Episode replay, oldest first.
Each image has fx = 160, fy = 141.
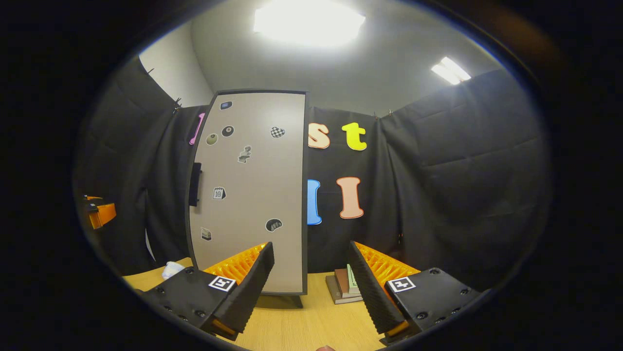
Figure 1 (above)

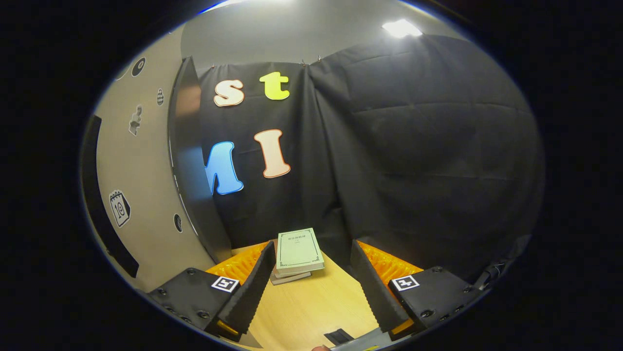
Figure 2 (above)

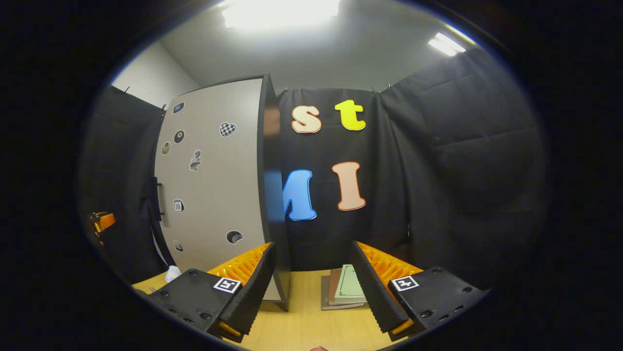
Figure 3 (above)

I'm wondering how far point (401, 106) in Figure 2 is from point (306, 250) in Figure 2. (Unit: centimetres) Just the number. 81.5
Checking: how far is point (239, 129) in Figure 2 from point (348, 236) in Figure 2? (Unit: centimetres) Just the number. 94.3
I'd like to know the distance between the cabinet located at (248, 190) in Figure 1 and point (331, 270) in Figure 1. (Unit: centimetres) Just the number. 94.9
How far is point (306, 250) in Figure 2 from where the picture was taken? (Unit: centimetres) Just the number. 50.5
